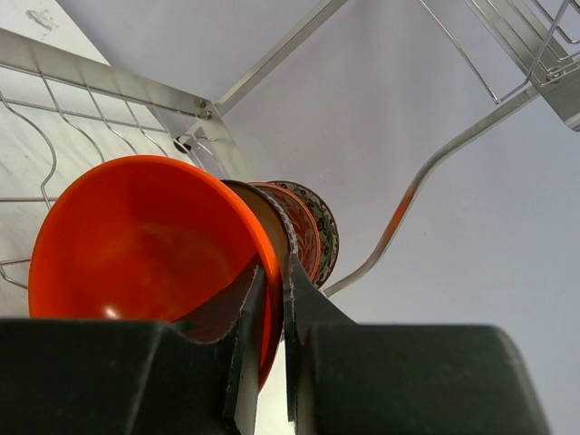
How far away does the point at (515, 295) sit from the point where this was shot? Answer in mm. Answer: 447
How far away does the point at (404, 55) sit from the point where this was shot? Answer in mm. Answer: 388
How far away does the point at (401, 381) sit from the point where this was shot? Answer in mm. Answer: 31
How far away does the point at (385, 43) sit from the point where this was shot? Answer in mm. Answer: 389
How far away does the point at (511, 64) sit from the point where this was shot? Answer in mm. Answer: 354
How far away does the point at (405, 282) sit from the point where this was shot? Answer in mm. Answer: 477
